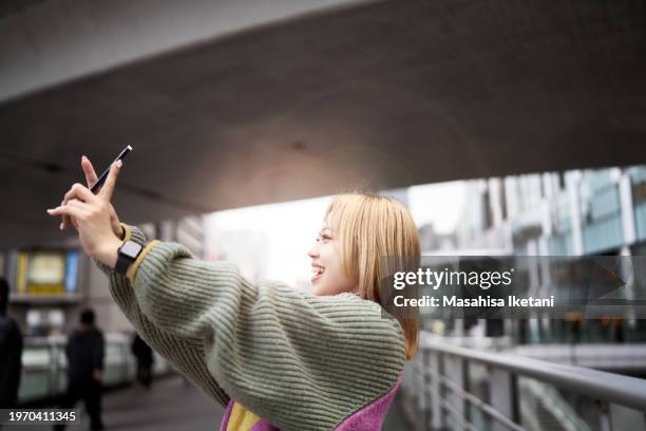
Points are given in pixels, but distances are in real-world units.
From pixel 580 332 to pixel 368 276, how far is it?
26.5 m

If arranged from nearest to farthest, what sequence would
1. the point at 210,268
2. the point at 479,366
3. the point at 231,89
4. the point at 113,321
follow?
the point at 210,268
the point at 479,366
the point at 231,89
the point at 113,321

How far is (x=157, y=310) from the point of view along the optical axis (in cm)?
111

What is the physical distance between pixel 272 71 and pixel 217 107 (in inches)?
59.1

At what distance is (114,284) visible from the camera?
122 centimetres

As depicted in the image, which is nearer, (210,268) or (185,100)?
(210,268)

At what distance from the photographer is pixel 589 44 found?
21.4 ft

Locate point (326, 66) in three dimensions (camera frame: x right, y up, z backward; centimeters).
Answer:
(4, 162, -704)

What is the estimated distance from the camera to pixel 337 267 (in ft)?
4.64

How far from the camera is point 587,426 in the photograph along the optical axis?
274 centimetres

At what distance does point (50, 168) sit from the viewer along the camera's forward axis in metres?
11.1

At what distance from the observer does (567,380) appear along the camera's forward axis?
222cm

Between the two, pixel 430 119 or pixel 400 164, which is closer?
pixel 430 119

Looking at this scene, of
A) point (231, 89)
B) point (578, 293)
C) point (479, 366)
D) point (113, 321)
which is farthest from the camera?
point (113, 321)

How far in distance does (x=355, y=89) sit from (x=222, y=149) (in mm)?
3279

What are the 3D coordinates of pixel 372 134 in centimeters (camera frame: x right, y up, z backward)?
(75, 123, -987)

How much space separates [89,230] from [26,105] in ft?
25.4

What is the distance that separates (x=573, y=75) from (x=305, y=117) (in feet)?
11.5

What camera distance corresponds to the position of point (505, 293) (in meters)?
1.42

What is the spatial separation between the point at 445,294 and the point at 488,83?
6.70m

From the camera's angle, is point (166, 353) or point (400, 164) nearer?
point (166, 353)

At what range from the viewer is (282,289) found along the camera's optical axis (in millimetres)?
1220

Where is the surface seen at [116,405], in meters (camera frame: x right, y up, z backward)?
(-3.78, -3.47, -11.90)
